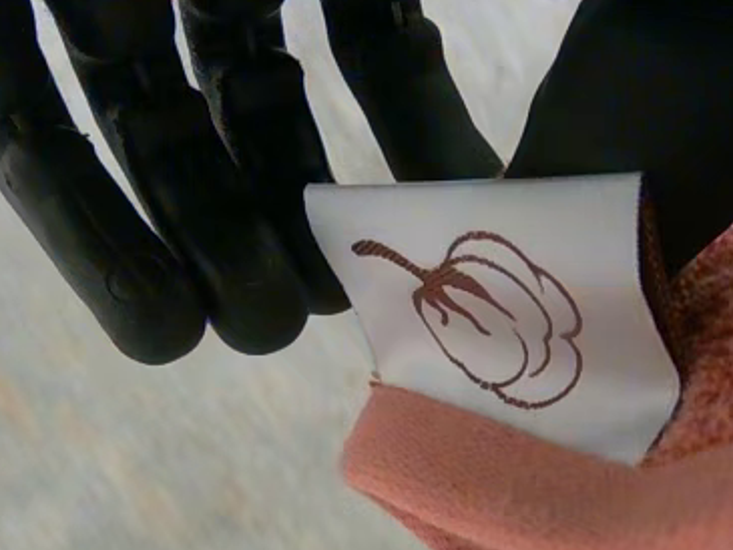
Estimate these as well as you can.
The camera is separated from the spot at column 77, row 498 by sixty centimetres.
The estimated distance from the spot at column 219, row 374 to the spot at column 41, row 366 is fourteen centimetres.
The distance separating the spot at column 260, row 468 and the spot at column 31, row 492 is roughly eighteen centimetres.
Relative to the camera, the spot at column 17, row 255 sits at a depth of sixty-two centimetres.
The estimated depth of the spot at column 260, row 468 from the camera is sixty-two centimetres.
